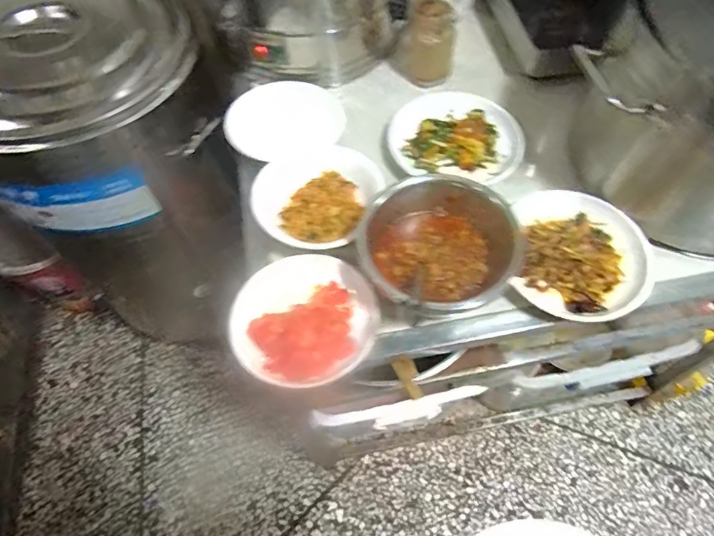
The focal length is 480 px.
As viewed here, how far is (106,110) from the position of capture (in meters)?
0.714

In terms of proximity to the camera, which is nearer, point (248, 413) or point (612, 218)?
point (612, 218)

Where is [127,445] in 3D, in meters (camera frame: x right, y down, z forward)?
(-0.560, 0.439, 1.238)

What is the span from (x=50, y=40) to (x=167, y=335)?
80.5 cm

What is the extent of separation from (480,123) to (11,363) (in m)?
1.441

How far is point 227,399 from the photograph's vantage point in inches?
51.05

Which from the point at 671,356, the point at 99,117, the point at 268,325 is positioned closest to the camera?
the point at 268,325

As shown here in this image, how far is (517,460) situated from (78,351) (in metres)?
1.184

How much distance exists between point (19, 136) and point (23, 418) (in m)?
0.882

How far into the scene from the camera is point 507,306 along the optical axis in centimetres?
61.1

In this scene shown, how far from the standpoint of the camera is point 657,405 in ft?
3.851

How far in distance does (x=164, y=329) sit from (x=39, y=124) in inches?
31.03

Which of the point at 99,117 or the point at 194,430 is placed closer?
the point at 99,117

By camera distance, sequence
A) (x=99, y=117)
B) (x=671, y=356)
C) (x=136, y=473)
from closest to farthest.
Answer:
(x=99, y=117)
(x=671, y=356)
(x=136, y=473)

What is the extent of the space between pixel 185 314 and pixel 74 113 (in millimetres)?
767

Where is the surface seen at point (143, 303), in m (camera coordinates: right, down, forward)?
(-0.586, 0.099, 1.396)

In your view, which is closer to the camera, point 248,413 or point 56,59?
point 56,59

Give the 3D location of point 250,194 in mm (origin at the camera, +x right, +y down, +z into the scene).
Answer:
(-138, -97, 655)

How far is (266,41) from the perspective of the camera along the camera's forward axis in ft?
2.467

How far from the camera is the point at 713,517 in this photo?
1.031 m

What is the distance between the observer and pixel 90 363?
4.403ft

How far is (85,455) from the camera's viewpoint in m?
1.217

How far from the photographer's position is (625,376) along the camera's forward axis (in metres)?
0.897
